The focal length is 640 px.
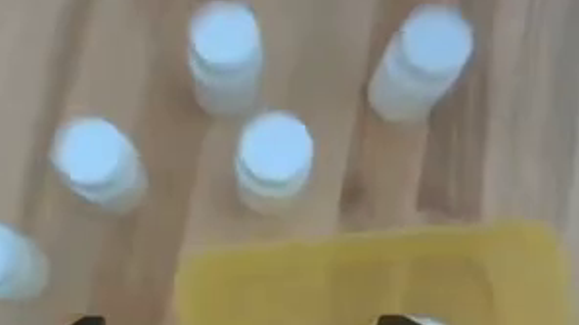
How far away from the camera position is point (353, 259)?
376 mm

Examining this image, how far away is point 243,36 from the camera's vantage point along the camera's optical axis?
336mm

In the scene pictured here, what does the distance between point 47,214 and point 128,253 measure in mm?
56

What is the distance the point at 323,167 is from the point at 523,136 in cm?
12.1

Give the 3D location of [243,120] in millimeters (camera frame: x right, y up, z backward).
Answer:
(-30, 25, -396)

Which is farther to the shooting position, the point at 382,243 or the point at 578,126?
the point at 578,126

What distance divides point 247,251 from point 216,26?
12.8 centimetres

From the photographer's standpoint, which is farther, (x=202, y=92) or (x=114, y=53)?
(x=114, y=53)

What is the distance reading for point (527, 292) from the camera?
38.2 centimetres

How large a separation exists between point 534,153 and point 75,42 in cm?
29.2

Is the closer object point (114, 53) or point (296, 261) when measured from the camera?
point (296, 261)

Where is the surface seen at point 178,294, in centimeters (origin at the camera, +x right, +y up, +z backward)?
(-6.5, -7.7, -36.1)

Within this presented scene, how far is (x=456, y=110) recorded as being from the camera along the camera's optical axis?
412 mm

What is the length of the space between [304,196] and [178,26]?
0.452 feet

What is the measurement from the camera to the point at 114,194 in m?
0.33

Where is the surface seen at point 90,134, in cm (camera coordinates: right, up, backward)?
(-10.0, 1.5, -31.2)

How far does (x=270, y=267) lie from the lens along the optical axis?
1.215 ft

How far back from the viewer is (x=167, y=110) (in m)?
0.40

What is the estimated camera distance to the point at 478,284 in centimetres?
38.0

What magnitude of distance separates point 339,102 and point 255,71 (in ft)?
0.25

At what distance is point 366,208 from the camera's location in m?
0.39
